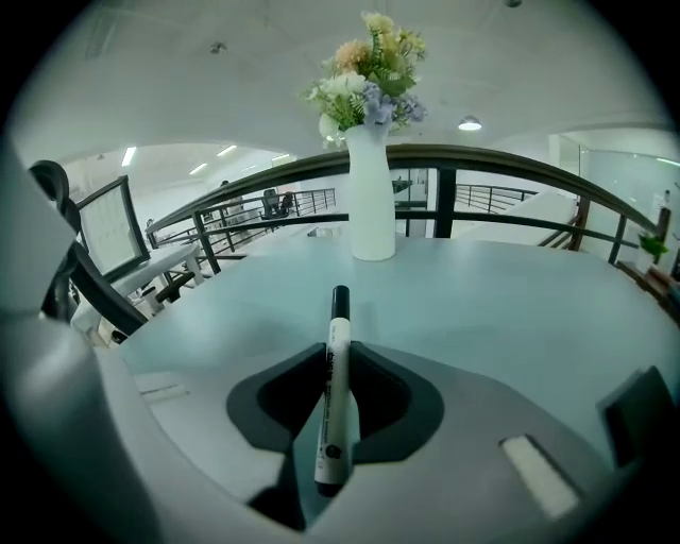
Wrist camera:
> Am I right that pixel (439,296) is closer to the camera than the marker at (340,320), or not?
no
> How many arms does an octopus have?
An octopus has eight arms.
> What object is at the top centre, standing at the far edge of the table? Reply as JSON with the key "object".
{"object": "vase of flowers"}
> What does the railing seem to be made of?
The railing seems to be made of dark metal bars, with a top rail that may be wood.
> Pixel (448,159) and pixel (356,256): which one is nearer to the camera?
pixel (356,256)
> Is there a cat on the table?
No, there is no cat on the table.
